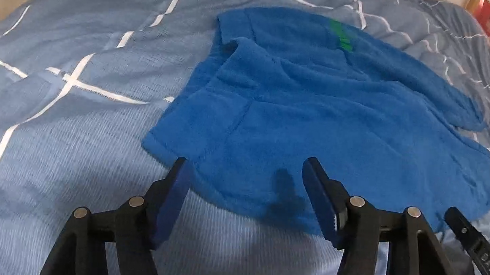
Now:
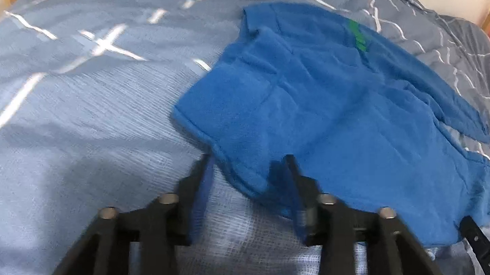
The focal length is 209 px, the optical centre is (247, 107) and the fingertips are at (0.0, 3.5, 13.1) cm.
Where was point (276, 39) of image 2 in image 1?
[255, 49]
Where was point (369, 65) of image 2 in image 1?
[356, 67]
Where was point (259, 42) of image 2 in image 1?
[236, 55]
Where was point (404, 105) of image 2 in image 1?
[396, 103]
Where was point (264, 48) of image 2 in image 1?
[242, 62]
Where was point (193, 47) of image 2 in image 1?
[163, 73]
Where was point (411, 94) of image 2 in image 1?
[402, 92]
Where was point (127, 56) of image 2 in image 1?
[94, 92]
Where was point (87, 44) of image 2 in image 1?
[54, 82]
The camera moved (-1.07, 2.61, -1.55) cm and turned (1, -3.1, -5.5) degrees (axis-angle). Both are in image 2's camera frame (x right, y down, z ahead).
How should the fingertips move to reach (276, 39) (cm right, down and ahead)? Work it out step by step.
Match in image 1: (255, 49)
Lens distortion: too large to triangulate
Depth ≈ 19.8 cm
Right of the camera ≈ 3.0 cm
Down from the camera ≈ -6.8 cm
Offset = (right, down, depth) - fingertips = (3.0, -6.8, 19.8) - (0.0, 3.5, 13.1) = (3.0, -10.3, 6.7) cm
If I closed now, would that point be between the fingertips? no
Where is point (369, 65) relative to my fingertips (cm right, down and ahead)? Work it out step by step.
Match in image 1: (356, 67)
Lens distortion: too large to triangulate
Depth ≈ 25.0 cm
Right of the camera ≈ 17.1 cm
Down from the camera ≈ -5.9 cm
Offset = (right, down, depth) - fingertips = (17.1, -5.9, 25.0) - (0.0, 3.5, 13.1) = (17.1, -9.4, 11.9) cm
If I closed now, would that point be between the fingertips? no
